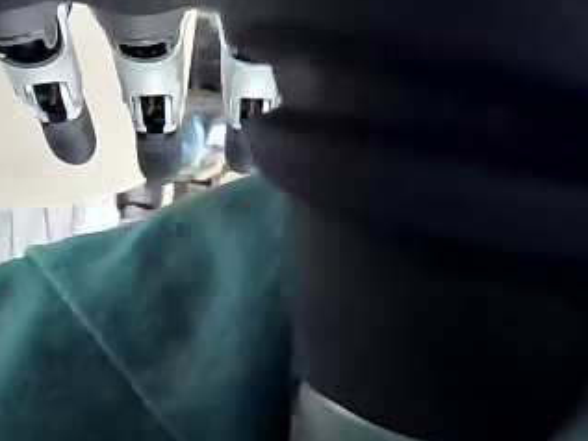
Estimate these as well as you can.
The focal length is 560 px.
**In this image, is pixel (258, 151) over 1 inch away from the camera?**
yes

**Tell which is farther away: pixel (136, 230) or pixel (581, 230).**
pixel (136, 230)

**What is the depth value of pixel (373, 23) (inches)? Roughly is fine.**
2 inches

